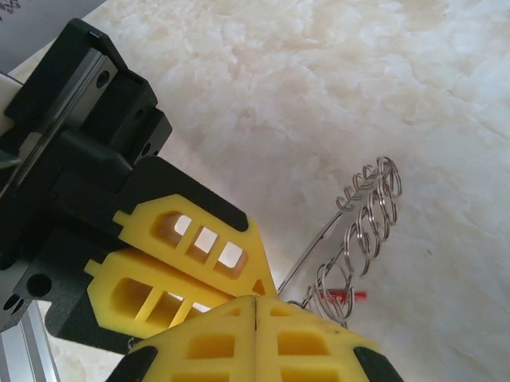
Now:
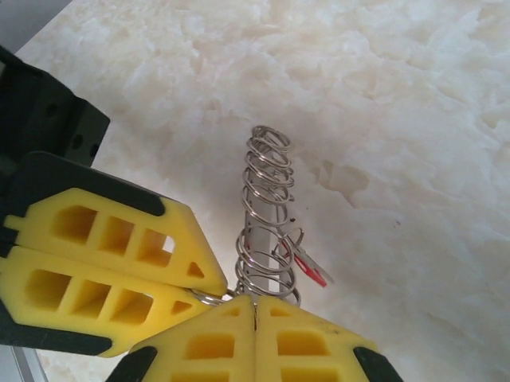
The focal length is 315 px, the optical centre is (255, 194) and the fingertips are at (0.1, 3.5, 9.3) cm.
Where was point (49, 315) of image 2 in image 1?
[127, 322]
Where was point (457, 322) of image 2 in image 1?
[485, 361]
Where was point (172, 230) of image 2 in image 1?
[249, 246]
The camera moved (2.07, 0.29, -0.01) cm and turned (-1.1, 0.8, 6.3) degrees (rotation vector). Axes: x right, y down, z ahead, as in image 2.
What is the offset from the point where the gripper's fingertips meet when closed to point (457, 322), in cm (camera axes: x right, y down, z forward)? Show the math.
Same point in image 1: (485, 361)
Lens distortion: small
Corrected for the turn = (485, 361) rotated by (1.1, -0.8, -6.3) degrees = (492, 326)
Parallax in x = 492 - 457 = 35 px
Pixels from centre = 492 - 255 = 237 px
Depth = (focal length × move right - pixels from centre × move ahead) / parallax = (315 × 2.07 - 237 × (-0.01)) / 35 = (652.05 - (-2.37)) / 35 = 654.42 / 35 = 18.7 cm
Right of the camera ≈ 12.2 cm
Down from the camera ≈ 7.7 cm
Offset = (right, down, depth) - fingertips = (12.2, 7.7, 18.7) - (0.1, 3.5, 9.3) = (12.1, 4.2, 9.4) cm
Would the fingertips close on that exact spot? no
